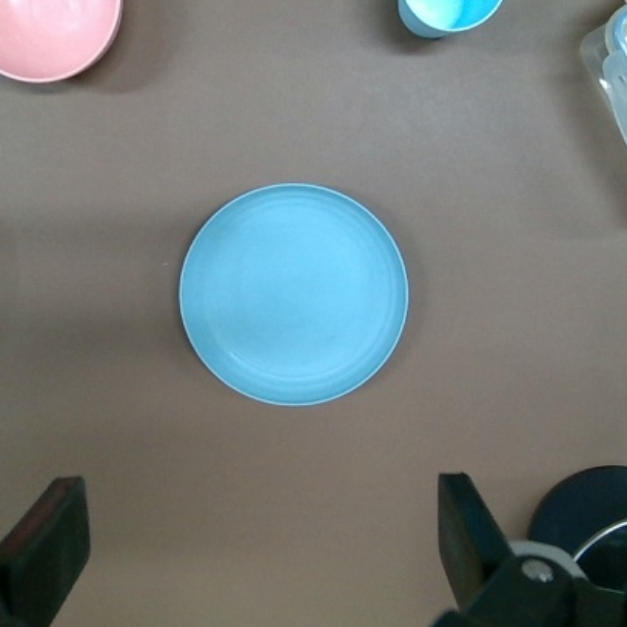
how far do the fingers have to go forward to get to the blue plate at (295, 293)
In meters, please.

0.376 m forward.

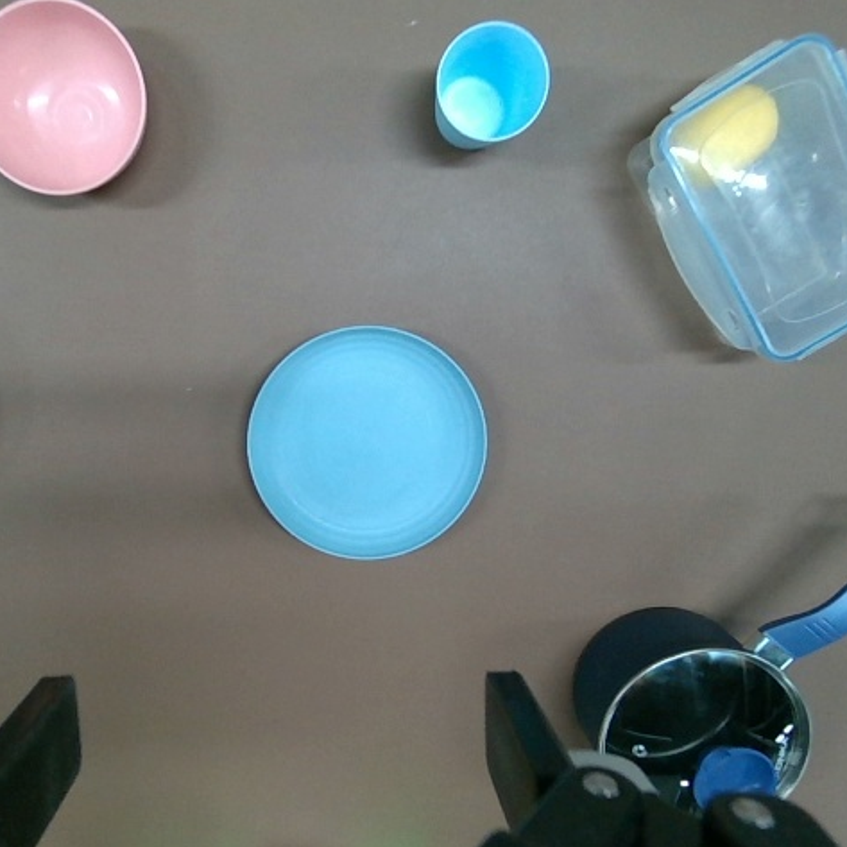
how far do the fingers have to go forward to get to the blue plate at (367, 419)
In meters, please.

0.434 m forward.

